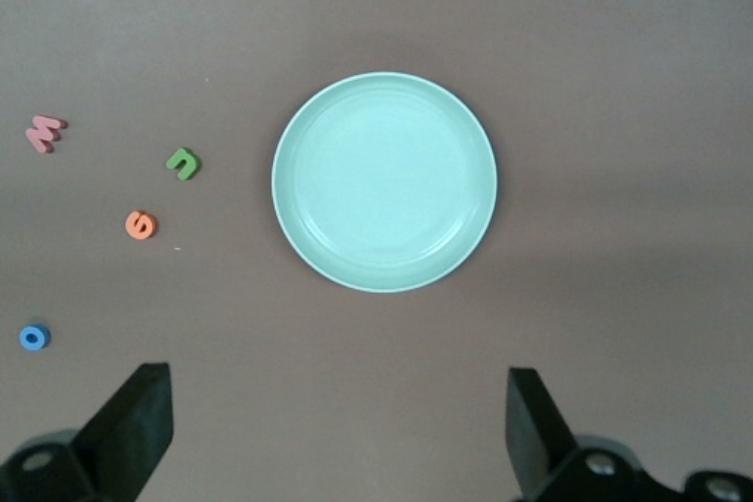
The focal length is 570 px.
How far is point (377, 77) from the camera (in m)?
0.489
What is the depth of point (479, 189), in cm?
51.3
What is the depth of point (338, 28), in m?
0.505
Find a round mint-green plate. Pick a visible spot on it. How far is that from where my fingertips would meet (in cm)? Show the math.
Where the fingertips would meet: at (344, 380), depth ≈ 16.4 cm
Round mint-green plate: at (383, 163), depth ≈ 52.1 cm
Forward = object depth - fingertip depth = 52.1 - 16.4 = 35.7 cm
Right of the fingertips ≈ 1.2 cm
Down from the fingertips ≈ -6.8 cm
Straight-line distance = √(forward² + right² + down²) = √(35.7² + 1.2² + (-6.8)²) = 36.4 cm
